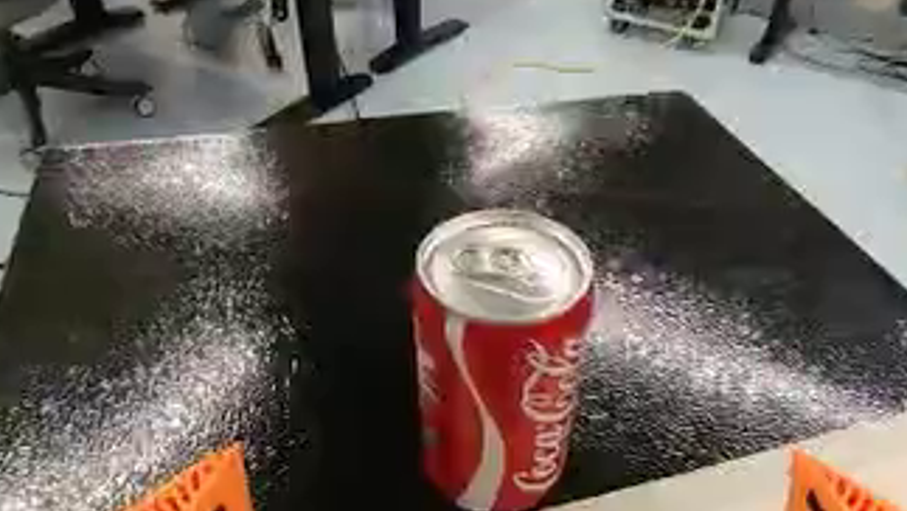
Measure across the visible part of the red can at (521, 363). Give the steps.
Physical size ≈ 5.2 cm
Edges: (416, 363), (579, 363)
Apparent size = 579 - 416 = 163 px
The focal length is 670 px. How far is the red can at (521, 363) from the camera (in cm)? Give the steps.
Depth = focal length · physical size / apparent size = 670 · 5.2 / 163 = 21.4 cm
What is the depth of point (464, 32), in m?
2.678
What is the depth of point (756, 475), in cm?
27.7
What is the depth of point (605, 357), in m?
0.324
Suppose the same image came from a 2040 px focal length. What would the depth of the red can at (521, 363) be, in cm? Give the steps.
Depth = focal length · physical size / apparent size = 2040 · 5.2 / 163 = 65.1 cm
